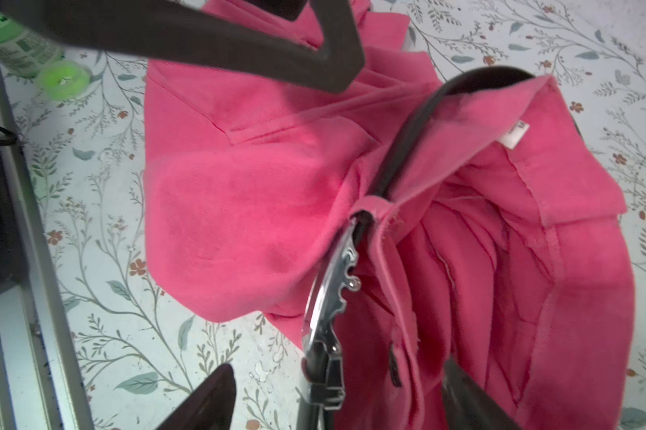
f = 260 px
Input: State whether the pink cloth near x=493, y=270 appears left or right of the gripper.
Output: right
